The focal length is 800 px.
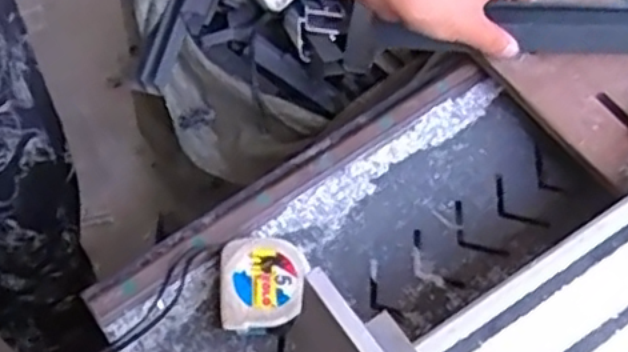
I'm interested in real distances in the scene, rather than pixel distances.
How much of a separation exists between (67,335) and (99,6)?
103.1 cm

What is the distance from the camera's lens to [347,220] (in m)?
0.63

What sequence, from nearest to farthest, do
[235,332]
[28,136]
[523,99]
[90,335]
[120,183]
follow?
1. [235,332]
2. [523,99]
3. [28,136]
4. [90,335]
5. [120,183]

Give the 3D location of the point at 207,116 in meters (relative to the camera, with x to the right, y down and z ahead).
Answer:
(-0.114, -0.063, 0.848)

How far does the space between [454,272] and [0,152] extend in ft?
1.38

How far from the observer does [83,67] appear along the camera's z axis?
1.96 metres

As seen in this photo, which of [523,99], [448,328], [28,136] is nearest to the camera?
[448,328]

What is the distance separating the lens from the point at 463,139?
669 millimetres

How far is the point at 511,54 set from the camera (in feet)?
2.08

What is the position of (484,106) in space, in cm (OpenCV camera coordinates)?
(14.2, -5.9, 68.6)

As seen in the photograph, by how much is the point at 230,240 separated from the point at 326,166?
99 mm

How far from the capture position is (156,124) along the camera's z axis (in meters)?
1.06

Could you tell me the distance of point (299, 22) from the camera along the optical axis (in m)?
0.80

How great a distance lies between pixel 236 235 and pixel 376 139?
0.14 meters

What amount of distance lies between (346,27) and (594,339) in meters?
0.42

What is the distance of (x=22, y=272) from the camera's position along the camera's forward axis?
3.097 ft

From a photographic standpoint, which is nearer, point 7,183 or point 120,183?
point 7,183

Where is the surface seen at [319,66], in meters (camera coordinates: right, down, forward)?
(0.005, -0.107, 0.780)

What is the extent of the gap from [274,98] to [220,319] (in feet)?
1.01

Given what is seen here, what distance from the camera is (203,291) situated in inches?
23.48

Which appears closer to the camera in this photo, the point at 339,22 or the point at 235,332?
the point at 235,332

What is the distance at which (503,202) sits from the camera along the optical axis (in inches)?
25.62

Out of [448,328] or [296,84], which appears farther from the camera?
[296,84]
